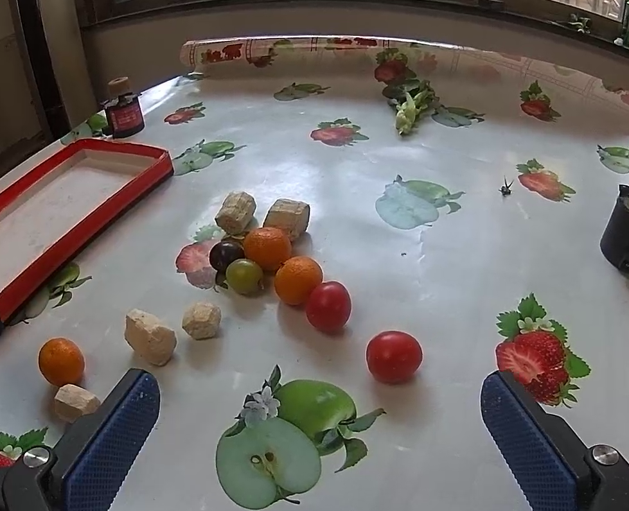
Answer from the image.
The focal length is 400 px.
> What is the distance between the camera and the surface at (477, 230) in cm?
34.4 cm
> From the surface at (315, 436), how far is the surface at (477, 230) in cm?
23.8 cm
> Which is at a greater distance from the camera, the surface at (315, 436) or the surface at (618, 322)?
the surface at (618, 322)
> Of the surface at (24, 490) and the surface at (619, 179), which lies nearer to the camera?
the surface at (24, 490)
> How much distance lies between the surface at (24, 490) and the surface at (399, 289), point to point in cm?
27.3 cm
